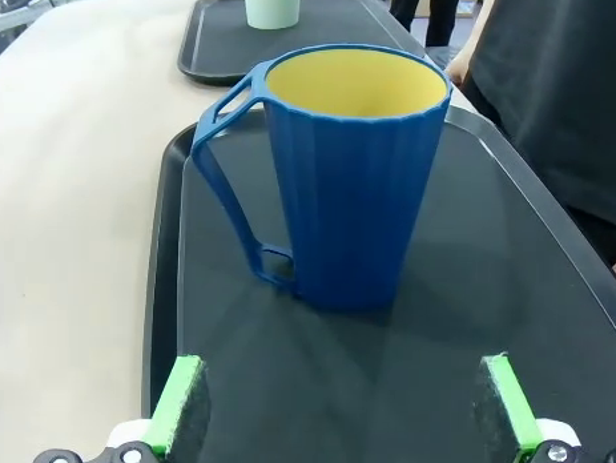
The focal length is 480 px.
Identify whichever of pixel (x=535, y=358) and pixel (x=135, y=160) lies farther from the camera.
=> Pixel (x=135, y=160), I'd say.
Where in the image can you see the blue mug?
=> (x=353, y=174)
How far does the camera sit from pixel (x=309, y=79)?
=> The depth is 21.7 cm.
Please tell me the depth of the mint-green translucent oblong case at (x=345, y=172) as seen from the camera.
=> I can't see the mint-green translucent oblong case here.
